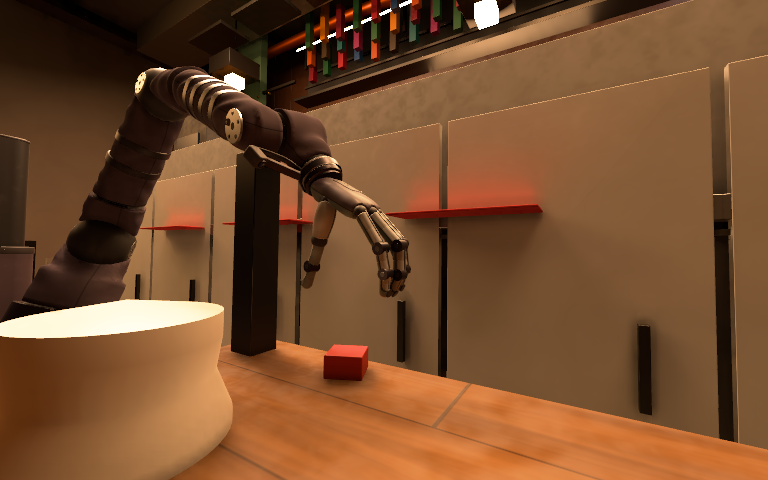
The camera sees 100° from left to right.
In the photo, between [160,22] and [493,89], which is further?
[160,22]

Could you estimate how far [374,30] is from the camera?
2.849m

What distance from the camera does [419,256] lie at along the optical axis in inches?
37.41

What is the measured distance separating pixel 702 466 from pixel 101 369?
44.0 centimetres

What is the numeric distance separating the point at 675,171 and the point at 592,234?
192 mm

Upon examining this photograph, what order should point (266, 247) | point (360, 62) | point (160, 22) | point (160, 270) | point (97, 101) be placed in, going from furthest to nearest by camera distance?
point (97, 101) > point (160, 22) > point (360, 62) > point (160, 270) > point (266, 247)

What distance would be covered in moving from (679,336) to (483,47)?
2477 millimetres

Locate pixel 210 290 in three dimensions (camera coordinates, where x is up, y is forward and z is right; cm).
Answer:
(-23.7, 150.9, -81.4)

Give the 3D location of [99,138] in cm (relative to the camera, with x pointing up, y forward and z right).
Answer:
(119.5, 378.7, -334.8)

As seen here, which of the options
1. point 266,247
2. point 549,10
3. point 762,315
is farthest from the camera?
point 549,10

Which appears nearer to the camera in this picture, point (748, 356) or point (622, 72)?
point (748, 356)

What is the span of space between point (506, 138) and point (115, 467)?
2.941ft

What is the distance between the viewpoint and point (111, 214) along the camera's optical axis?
677 mm

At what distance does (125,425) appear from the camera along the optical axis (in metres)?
0.218

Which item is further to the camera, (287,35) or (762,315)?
(287,35)

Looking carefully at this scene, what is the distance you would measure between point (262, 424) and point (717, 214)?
85.9 cm

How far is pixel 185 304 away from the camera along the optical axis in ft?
0.981

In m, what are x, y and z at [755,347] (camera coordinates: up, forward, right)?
(-0.198, 0.593, 0.685)

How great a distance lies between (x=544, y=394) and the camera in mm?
768

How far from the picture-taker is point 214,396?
0.278 m

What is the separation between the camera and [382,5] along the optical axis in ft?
9.239

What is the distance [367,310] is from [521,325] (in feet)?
1.513

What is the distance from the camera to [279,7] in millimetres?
2710
